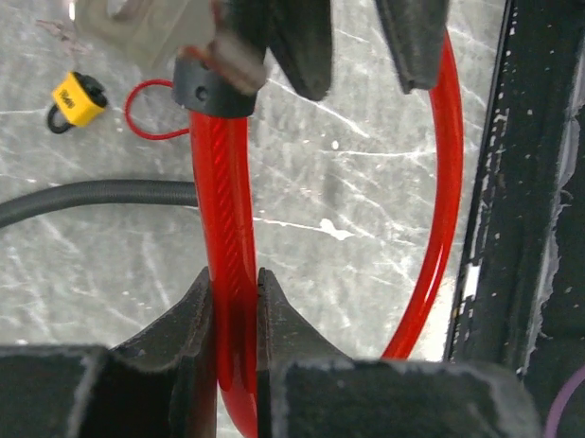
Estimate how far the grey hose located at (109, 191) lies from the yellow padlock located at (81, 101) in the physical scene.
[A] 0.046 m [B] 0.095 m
B
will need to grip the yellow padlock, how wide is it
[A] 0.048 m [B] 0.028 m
A
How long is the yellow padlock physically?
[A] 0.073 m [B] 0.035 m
A
